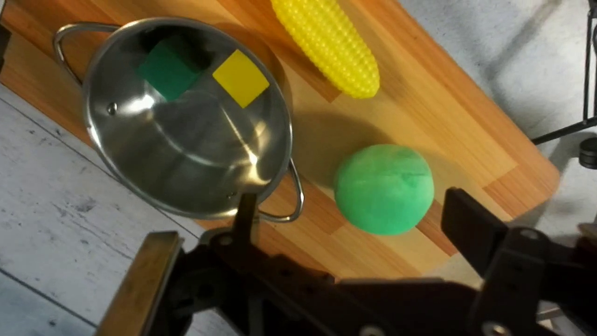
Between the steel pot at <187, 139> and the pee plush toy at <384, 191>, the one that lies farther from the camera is the steel pot.
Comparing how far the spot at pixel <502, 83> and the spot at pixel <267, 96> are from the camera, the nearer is the spot at pixel <267, 96>.
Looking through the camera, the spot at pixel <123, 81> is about 9.2 inches away.
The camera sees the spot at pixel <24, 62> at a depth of 10.5 inches.
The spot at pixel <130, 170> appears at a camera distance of 9.3 inches.
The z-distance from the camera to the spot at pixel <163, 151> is 10.3 inches.
